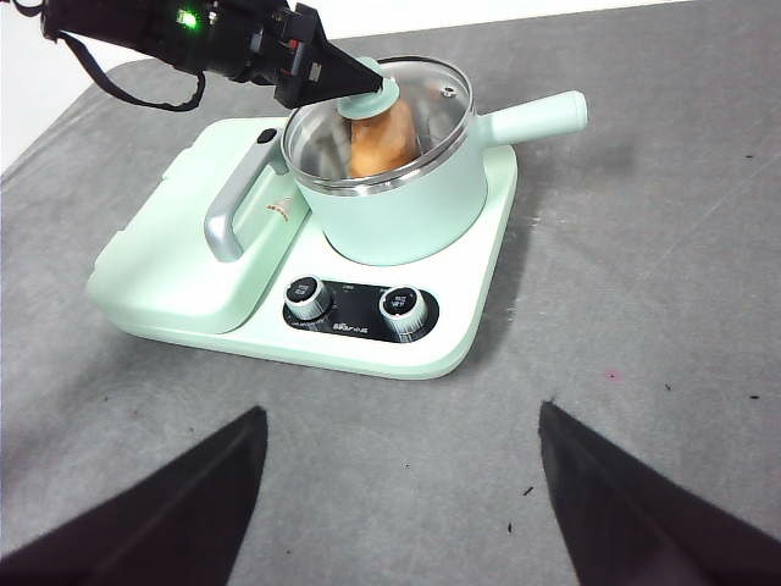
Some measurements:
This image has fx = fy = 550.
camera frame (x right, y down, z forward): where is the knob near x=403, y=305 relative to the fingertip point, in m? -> 0.001, -0.019, 0.280
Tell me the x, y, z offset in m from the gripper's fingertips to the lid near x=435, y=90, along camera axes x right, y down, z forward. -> 0.026, -0.188, 0.312
